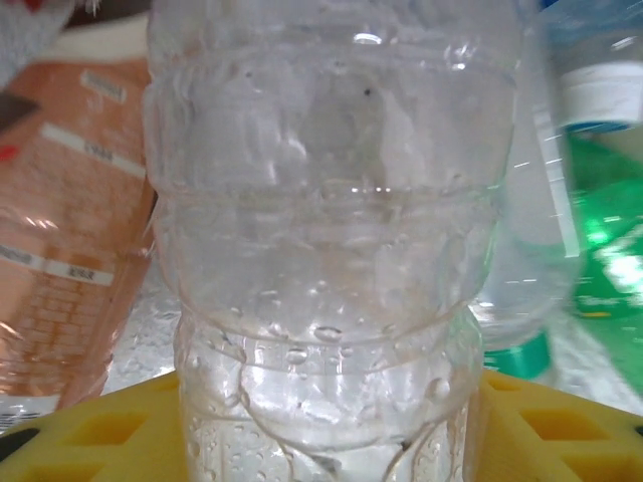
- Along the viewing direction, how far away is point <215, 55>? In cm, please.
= 6.7
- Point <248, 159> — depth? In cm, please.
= 6.4
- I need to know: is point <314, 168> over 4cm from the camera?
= Yes.
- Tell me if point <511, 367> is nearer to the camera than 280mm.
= Yes.
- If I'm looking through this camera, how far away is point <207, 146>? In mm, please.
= 67
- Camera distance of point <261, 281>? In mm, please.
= 65
